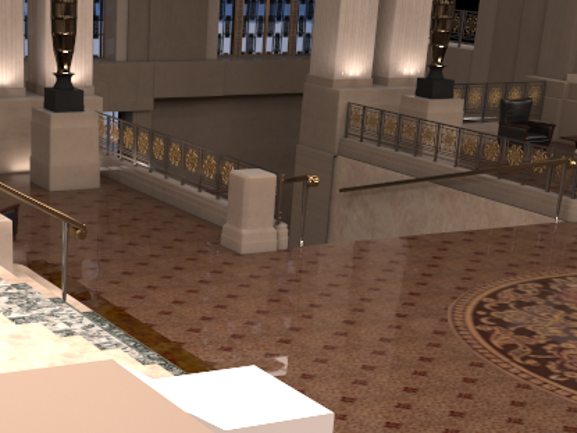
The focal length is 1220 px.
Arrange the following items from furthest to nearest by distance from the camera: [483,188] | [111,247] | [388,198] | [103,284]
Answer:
1. [388,198]
2. [483,188]
3. [111,247]
4. [103,284]

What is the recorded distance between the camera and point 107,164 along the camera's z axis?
16917 mm

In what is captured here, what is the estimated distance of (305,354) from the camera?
32.8 ft

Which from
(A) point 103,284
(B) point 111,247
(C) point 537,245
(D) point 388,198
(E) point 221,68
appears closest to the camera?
(A) point 103,284

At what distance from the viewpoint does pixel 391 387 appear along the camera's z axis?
9340 mm

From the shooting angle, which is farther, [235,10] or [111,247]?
[235,10]

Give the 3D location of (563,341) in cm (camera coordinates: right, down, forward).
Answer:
(235, 109, 1082)

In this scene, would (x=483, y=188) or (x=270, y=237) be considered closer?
(x=270, y=237)

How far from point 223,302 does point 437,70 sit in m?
8.75

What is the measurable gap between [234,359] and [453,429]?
1983 millimetres

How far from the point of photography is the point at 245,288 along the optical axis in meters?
11.8

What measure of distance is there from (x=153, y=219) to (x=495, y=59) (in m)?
11.2

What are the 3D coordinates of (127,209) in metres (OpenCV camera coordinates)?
(-1.95, -0.09, 15.00)

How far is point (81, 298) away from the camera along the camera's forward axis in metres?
11.1

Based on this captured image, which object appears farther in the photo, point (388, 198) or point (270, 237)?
point (388, 198)

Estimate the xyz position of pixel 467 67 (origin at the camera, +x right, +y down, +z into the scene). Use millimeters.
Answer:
(3342, -2719, 24753)

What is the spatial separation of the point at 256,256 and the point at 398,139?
605 centimetres

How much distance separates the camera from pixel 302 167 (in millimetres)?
20407

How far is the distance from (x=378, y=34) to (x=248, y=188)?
8.07 metres

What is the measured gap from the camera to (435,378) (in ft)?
31.6

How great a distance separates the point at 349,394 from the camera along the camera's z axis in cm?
913

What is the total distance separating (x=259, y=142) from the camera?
27620mm

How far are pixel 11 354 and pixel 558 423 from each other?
4.16 m
